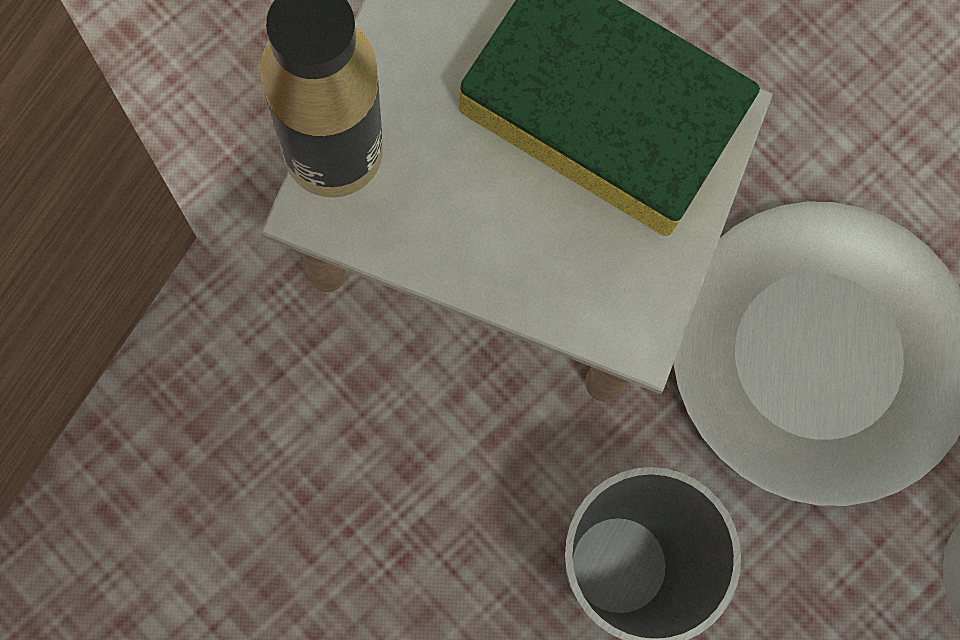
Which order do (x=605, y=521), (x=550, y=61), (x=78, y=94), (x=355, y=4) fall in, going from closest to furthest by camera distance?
(x=78, y=94), (x=550, y=61), (x=605, y=521), (x=355, y=4)

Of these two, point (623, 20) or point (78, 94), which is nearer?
point (78, 94)

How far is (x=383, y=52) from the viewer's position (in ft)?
2.083

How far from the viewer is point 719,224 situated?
2.052ft

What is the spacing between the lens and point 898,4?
29.83 inches

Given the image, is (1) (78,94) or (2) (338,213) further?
(2) (338,213)

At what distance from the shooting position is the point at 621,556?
0.689m

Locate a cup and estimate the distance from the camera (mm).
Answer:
[652,555], 690 mm

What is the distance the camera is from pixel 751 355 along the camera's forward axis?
71.2 centimetres

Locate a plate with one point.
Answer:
(824, 354)

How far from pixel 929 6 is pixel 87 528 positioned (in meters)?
0.500

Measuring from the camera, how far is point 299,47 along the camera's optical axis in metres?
0.492

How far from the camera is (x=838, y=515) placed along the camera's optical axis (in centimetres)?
70.2

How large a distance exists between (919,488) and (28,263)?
42.9 cm

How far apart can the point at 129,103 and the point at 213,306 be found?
4.47 inches

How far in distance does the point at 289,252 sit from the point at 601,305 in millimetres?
179

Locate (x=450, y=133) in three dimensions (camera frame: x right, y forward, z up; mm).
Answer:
(-13, 629, 81)

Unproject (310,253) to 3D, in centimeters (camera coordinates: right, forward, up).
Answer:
(-7.2, 61.7, 2.8)

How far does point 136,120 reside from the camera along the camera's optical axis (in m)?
0.727
